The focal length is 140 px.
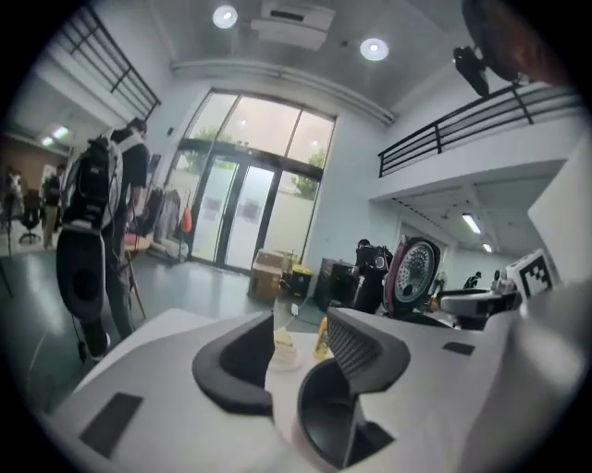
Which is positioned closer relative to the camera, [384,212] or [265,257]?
[265,257]

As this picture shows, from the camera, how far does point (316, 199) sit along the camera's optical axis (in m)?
2.997

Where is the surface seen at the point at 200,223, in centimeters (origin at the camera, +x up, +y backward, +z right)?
(32.9, -262.4, -210.8)

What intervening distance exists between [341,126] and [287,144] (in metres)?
1.449

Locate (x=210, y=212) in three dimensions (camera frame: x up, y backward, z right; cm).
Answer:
(54.2, -265.4, -187.2)

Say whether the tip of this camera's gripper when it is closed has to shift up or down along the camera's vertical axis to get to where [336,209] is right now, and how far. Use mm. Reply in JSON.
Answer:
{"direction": "up", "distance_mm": 675}

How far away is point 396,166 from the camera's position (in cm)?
240.4

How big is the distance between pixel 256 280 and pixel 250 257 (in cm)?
91.7

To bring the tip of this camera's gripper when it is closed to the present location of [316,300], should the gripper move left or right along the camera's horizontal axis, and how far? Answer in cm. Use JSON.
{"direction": "right", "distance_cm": 32.6}

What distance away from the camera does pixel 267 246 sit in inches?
115.63

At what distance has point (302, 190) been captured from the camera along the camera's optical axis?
2.999 metres

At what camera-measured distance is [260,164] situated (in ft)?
9.068

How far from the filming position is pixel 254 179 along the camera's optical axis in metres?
2.792

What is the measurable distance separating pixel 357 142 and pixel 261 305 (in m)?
3.988

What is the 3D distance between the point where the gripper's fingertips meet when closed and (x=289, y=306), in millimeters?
2239

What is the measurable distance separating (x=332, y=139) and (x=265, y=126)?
1601mm

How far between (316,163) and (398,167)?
1782 millimetres

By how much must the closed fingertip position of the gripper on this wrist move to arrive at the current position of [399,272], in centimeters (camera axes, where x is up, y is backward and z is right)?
(-6.2, -28.8, 32.6)

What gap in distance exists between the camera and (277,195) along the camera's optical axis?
114.37 inches

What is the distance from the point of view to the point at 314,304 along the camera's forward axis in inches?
92.30

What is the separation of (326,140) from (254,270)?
332.4 centimetres

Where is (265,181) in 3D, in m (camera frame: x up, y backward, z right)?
(1.228, -2.836, -0.722)

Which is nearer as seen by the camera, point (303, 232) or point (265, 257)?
point (265, 257)

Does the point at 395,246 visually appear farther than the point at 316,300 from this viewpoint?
Yes

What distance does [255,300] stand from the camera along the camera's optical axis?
2019 mm
